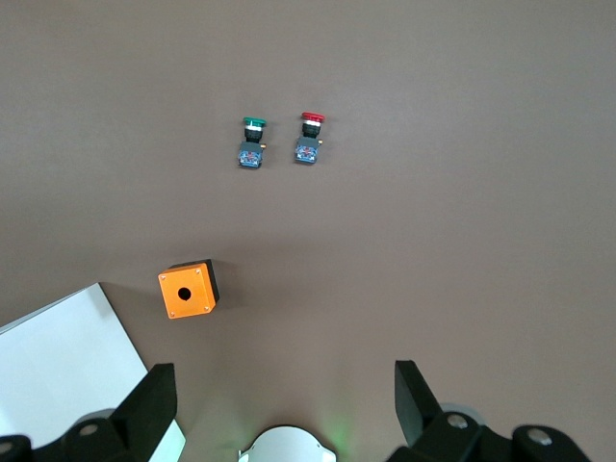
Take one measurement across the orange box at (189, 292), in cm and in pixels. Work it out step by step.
True span ≈ 8.5 cm
Edge pixels: (183, 264), (195, 315)
Span in the image = √((195 − 183)² + (315 − 264)²) = 52 px
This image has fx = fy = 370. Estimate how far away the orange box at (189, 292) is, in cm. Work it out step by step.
Depth = focal length × true span ÷ span in the image = 370 × 8.5 ÷ 52 = 60.5 cm
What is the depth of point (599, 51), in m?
0.589
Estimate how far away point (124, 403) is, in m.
0.117
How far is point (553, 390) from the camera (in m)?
0.692
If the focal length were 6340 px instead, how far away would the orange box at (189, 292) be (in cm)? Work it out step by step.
Depth = focal length × true span ÷ span in the image = 6340 × 8.5 ÷ 52 = 1036.3 cm
